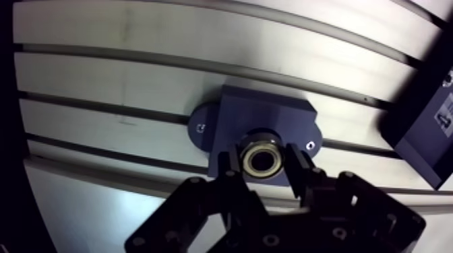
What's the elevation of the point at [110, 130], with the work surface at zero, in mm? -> Approximately 0 millimetres.
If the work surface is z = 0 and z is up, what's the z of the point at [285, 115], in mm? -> Approximately 25 millimetres.
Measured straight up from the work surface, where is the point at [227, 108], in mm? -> Approximately 25 millimetres.
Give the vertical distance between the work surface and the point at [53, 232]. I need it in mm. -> Approximately 16 millimetres.
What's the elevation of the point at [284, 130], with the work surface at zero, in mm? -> Approximately 25 millimetres.
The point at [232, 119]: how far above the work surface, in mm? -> Approximately 25 millimetres.
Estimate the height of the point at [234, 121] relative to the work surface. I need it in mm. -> Approximately 25 millimetres.
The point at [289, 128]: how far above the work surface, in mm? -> Approximately 25 millimetres.
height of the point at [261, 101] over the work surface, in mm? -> Approximately 24 millimetres.
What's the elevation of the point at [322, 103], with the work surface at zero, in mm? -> Approximately 0 millimetres.
